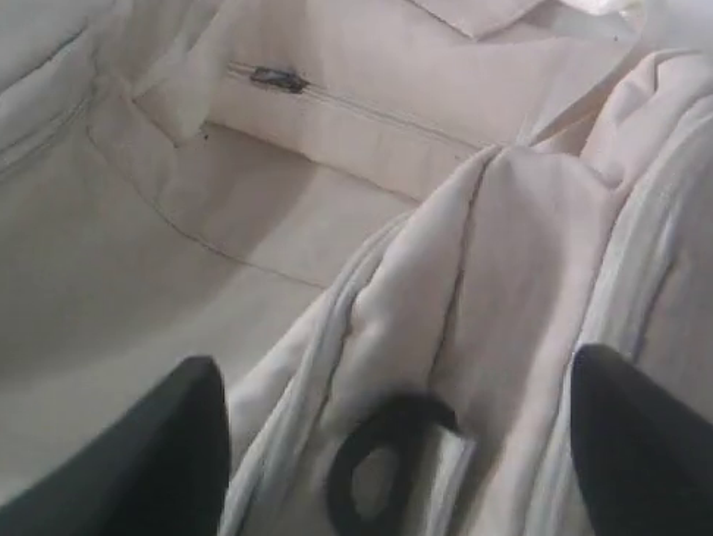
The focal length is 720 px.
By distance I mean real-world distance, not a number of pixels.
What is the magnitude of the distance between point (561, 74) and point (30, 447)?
0.31 m

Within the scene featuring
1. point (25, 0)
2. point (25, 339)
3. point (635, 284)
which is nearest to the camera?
point (635, 284)

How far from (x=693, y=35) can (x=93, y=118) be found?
293mm

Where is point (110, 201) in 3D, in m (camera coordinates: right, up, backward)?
(-0.134, 0.036, -0.400)

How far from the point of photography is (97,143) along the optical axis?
384 millimetres

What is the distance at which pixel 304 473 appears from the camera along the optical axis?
209 mm

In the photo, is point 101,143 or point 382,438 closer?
point 382,438

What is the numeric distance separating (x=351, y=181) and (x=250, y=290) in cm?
7.7

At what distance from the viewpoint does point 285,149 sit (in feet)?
1.29

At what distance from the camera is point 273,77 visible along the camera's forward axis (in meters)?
0.40

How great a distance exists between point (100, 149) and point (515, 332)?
0.881 feet

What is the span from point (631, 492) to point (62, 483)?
0.07m

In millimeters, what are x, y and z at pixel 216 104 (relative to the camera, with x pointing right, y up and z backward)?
(-79, 92, -405)

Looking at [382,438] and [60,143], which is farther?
[60,143]

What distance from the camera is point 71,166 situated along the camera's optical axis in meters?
0.37

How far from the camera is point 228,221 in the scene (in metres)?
0.40

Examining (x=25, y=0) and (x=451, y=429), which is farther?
(x=25, y=0)

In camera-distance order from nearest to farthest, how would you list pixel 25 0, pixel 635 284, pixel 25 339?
pixel 635 284
pixel 25 0
pixel 25 339

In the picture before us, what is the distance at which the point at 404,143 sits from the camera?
349 mm

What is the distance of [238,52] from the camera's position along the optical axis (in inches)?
15.31

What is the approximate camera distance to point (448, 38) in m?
0.36

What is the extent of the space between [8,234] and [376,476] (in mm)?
238

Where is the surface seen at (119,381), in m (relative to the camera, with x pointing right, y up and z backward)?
(-0.120, -0.057, -0.379)
